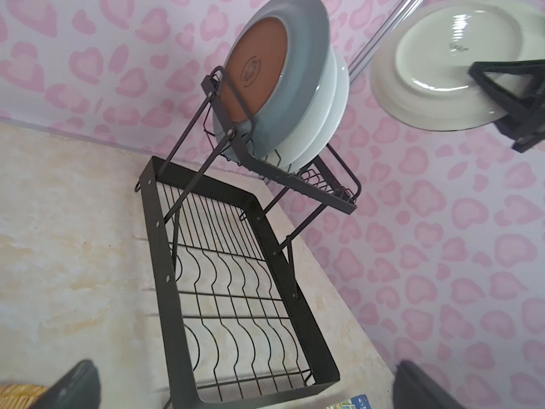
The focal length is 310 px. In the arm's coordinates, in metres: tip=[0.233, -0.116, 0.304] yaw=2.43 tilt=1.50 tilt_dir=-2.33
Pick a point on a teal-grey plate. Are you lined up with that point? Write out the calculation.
Teal-grey plate: at (306, 46)
Going straight down, the gripper lands: below the picture
Gap right in the picture ≈ 0.037 m
Gap up in the picture ≈ 0.334 m
Picture right, in the arm's axes = (cos(yaw), sin(yaw)) = (cos(2.43), sin(2.43)) = (-0.757, 0.653)
Picture up, in the arm's axes = (-sin(yaw), cos(yaw)) = (-0.653, -0.757)
Move = gap right × picture right + gap up × picture up = 0.037 × (-0.757, 0.653) + 0.334 × (-0.653, -0.757) = (-0.246, -0.229) m
Goal = tip + move = (0.233, -0.116) + (-0.246, -0.229) = (-0.013, -0.345) m
Length of the move = √((-0.246)² + (-0.229)²) = 0.336 m
Lined up (within 0.02 m)? 0.336 ≥ 0.02, so no
